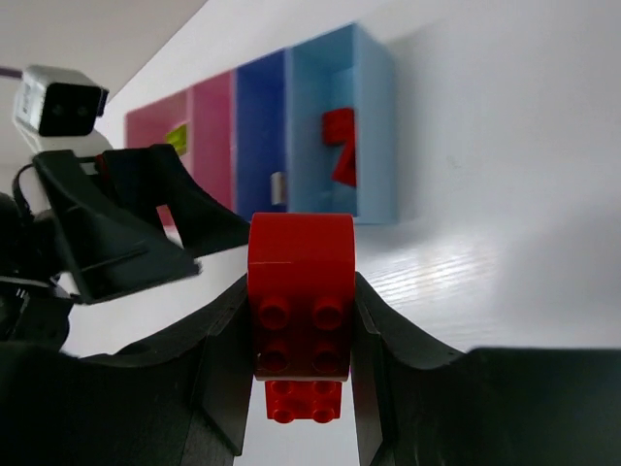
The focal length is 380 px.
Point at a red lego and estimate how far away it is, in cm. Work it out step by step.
Position in the image: (339, 125)
Opposite edges: (338, 109), (340, 183)
Apparent size = √((340 − 338)² + (183 − 109)²) = 74 px
True size ≈ 7.5 cm
Distance from the camera = focal length × true size / apparent size = 380 × 7.5 / 74 = 38.5 cm
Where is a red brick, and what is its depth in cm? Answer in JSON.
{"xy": [301, 252], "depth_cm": 11.2}
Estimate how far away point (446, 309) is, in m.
0.33
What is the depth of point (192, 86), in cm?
43.6
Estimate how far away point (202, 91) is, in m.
0.45
